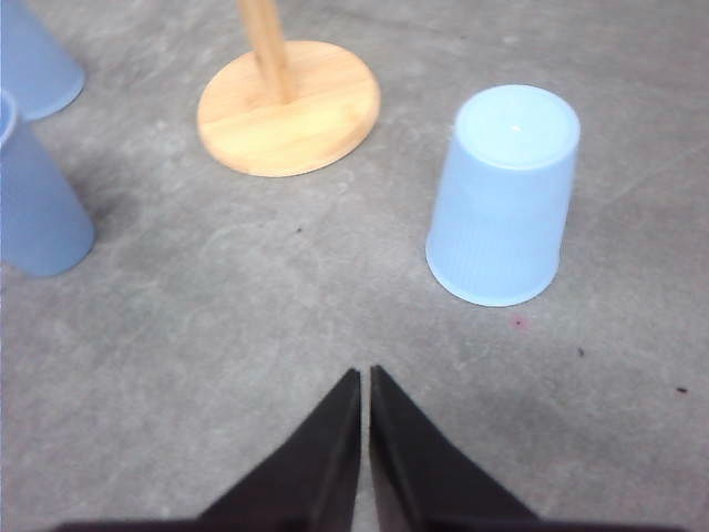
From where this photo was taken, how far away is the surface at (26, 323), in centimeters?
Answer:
33.2 centimeters
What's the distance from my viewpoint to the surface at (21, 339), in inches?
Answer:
12.8 inches
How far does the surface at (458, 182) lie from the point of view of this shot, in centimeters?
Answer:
25.4 centimeters
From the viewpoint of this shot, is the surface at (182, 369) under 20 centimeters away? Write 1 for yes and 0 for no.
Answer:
0
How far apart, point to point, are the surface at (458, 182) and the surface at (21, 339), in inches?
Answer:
11.5 inches
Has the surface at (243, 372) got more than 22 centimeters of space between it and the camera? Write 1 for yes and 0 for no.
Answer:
1
